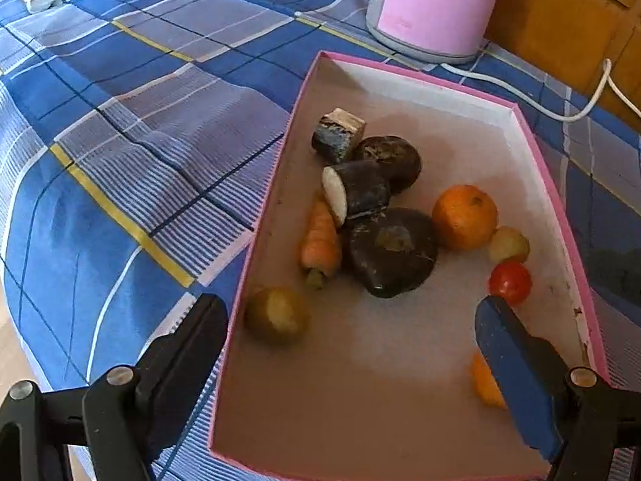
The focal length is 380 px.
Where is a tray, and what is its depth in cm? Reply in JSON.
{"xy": [371, 400], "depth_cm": 15.2}
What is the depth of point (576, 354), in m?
0.174
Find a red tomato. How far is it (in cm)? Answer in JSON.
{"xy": [508, 283], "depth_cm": 19.0}
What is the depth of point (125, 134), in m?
0.231
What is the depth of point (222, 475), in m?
0.135
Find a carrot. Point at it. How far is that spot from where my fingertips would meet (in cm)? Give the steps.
Where the fingertips would meet: pixel (348, 291), depth ≈ 13.1 cm
Carrot: pixel (320, 255), depth ≈ 17.8 cm
Forward = object depth - fingertip depth = 17.8 - 13.1 = 4.7 cm
Right of the fingertips ≈ -1.3 cm
Down from the fingertips ≈ -0.5 cm
Straight-line distance = √(forward² + right² + down²) = √(4.7² + (-1.3)² + (-0.5)²) = 4.9 cm
